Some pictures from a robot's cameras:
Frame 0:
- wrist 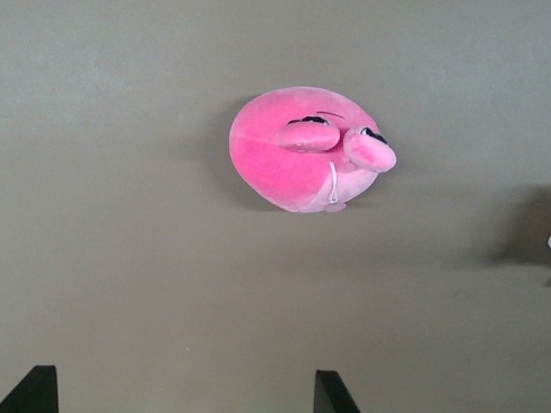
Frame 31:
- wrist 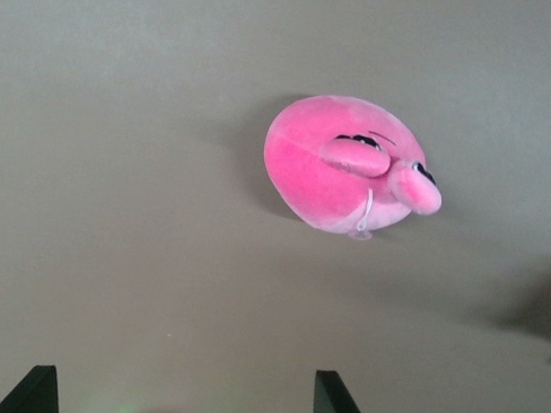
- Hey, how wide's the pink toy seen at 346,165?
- The breadth of the pink toy seen at 346,165 is about 15.7 centimeters.
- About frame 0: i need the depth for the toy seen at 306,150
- The z-distance from the camera to the toy seen at 306,150 is 45.1 centimeters.
